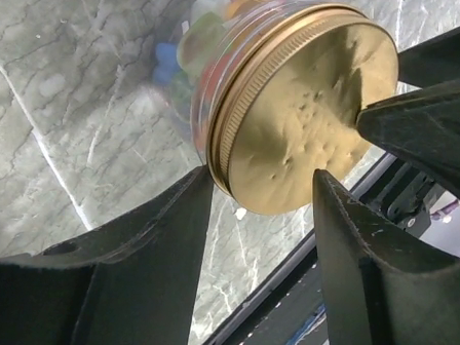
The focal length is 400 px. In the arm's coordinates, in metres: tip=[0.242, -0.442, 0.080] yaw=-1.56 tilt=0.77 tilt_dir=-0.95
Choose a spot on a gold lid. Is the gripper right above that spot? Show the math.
Gold lid: at (283, 124)
Going straight down, the gripper lands at: (261, 175)
Error right in the picture ≈ 0.003 m
Error up in the picture ≈ 0.024 m
Picture right, in the arm's axes = (cos(yaw), sin(yaw)) = (cos(-1.56), sin(-1.56)) = (0.011, -1.000)
Picture up, in the arm's axes = (-sin(yaw), cos(yaw)) = (1.000, 0.011)
Move = error right × picture right + error up × picture up = 0.003 × (0.011, -1.000) + 0.024 × (1.000, 0.011) = (0.024, -0.003) m
New position = tip + move = (0.242, -0.442) + (0.024, -0.003) = (0.266, -0.445) m
Length of the move = √(0.024² + (-0.003)²) = 0.024 m
Lined up (within 0.02 m)? 0.024 ≥ 0.02, so no
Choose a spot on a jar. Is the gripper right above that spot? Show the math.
Jar: at (268, 71)
Going straight down, the gripper lands at: (261, 175)
Error right in the picture ≈ -0.005 m
Error up in the picture ≈ 0.044 m
Picture right, in the arm's axes = (cos(yaw), sin(yaw)) = (cos(-1.56), sin(-1.56)) = (0.011, -1.000)
Picture up, in the arm's axes = (-sin(yaw), cos(yaw)) = (1.000, 0.011)
Move = error right × picture right + error up × picture up = -0.005 × (0.011, -1.000) + 0.044 × (1.000, 0.011) = (0.044, 0.005) m
New position = tip + move = (0.242, -0.442) + (0.044, 0.005) = (0.286, -0.437) m
Length of the move = √(0.044² + 0.005²) = 0.044 m
Lined up (within 0.02 m)? 0.044 ≥ 0.02, so no
